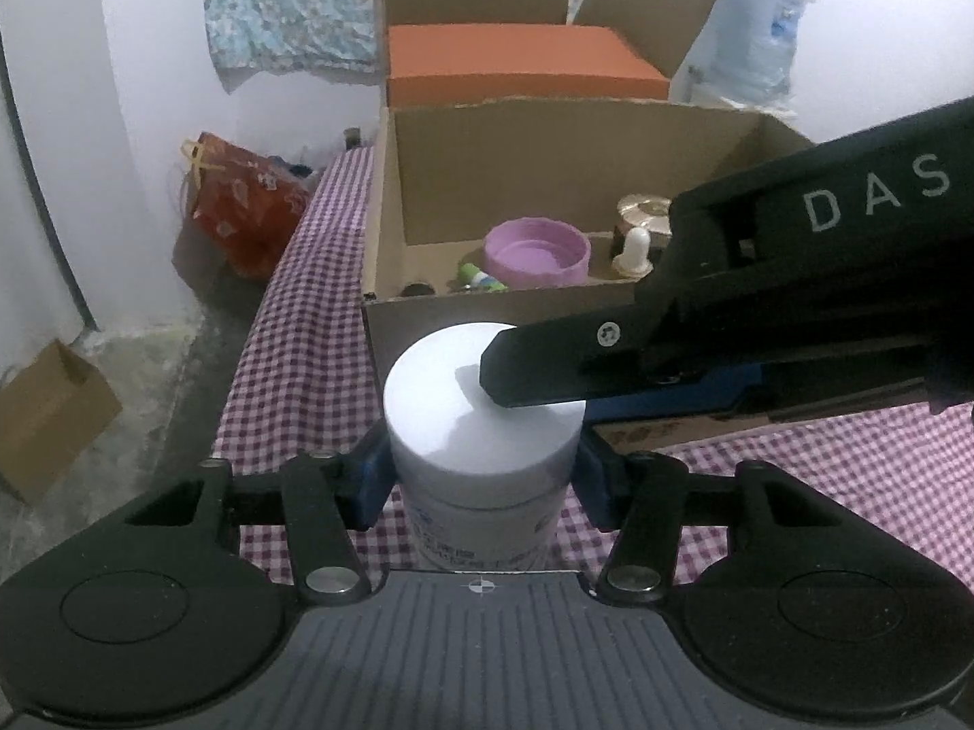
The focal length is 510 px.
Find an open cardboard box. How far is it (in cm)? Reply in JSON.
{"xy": [551, 171], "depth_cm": 36.5}
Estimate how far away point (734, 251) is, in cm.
6.7
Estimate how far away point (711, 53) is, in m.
1.31
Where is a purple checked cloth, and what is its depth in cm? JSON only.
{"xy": [306, 307], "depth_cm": 32.7}
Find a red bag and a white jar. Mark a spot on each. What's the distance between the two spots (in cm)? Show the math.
Red bag: at (245, 205), depth ≈ 90.5 cm
White jar: at (442, 409), depth ≈ 11.8 cm
Offset in the image plane ≈ 51.6 cm
Depth offset = 90.5 - 11.8 = 78.7 cm
Distance = √(offset in the image plane² + depth offset²) = √(51.6² + 78.7²) = 94.1 cm
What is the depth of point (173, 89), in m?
0.91
